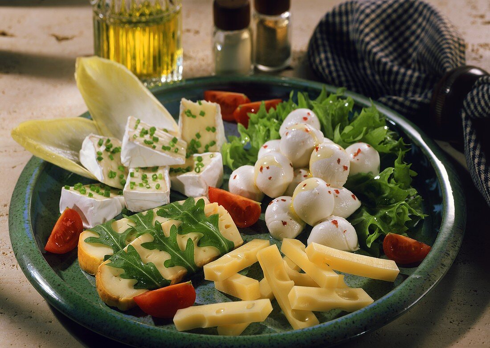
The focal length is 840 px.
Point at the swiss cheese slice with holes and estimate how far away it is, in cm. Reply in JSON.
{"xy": [175, 273], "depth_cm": 50.2}
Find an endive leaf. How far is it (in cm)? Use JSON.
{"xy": [118, 97], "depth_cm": 64.0}
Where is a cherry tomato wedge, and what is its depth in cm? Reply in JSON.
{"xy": [166, 300], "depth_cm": 47.7}
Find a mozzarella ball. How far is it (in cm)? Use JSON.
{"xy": [335, 234], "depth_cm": 52.4}
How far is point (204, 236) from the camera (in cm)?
52.4
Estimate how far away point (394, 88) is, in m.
0.708
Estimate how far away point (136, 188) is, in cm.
56.0
